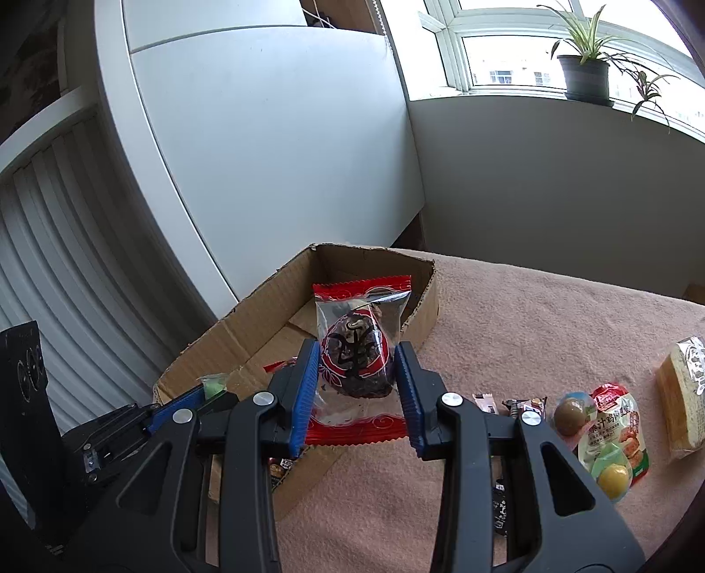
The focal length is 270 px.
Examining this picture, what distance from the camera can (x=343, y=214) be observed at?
48.7 centimetres

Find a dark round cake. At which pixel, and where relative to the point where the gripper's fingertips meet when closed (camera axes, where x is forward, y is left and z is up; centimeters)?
(355,357), offset (-2.0, 0.1, 0.4)

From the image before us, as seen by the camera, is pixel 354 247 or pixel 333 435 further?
pixel 354 247

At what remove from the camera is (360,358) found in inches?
4.30

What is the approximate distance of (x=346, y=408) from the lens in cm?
10.6

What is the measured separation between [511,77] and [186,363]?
1545 millimetres

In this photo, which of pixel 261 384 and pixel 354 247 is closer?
pixel 261 384

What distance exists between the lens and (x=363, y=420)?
102 millimetres

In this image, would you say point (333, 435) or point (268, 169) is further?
point (268, 169)

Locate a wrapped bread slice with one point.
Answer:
(681, 397)

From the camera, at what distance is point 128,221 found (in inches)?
11.10

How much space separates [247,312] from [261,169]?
193 millimetres

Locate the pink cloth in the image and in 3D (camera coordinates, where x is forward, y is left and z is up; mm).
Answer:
[529, 308], at (238, -181, -31)

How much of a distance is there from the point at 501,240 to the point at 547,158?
28.3 cm

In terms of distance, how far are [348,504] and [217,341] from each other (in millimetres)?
198

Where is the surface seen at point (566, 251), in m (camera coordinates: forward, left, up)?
(0.584, -0.591, 0.076)

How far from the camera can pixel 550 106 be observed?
0.406m

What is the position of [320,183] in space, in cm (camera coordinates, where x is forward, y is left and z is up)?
(42.6, 5.5, 15.6)

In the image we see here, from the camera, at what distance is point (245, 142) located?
29.9 cm

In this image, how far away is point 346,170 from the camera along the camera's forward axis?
18.54 inches

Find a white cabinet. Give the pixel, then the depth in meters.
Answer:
[265,154], 0.329 meters
